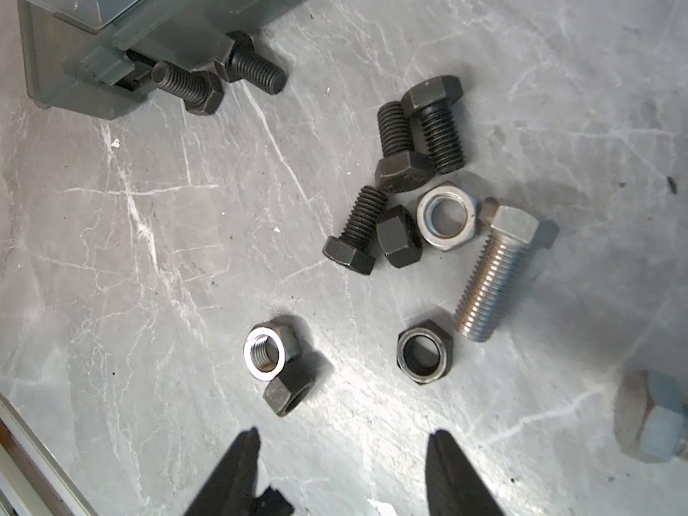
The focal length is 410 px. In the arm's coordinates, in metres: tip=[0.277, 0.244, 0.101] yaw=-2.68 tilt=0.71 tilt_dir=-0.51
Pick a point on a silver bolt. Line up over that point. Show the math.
Silver bolt: pixel (500, 269)
Spot straight below the gripper: (422, 371)
Error right in the image ≈ 0.031 m
Error up in the image ≈ 0.037 m
Image right, in the arm's axes = (cos(yaw), sin(yaw)) = (cos(-2.68), sin(-2.68)) = (-0.895, -0.445)
Image up, in the arm's axes = (-sin(yaw), cos(yaw)) = (0.445, -0.895)
Move = error right × image right + error up × image up = 0.031 × (-0.895, -0.445) + 0.037 × (0.445, -0.895) = (-0.011, -0.047) m
New position = tip + move = (0.277, 0.244) + (-0.011, -0.047) = (0.266, 0.197) m
Length of the move = √((-0.011)² + (-0.047)²) = 0.048 m
Already lined up (within 0.02 m)? 0.048 ≥ 0.02, so no
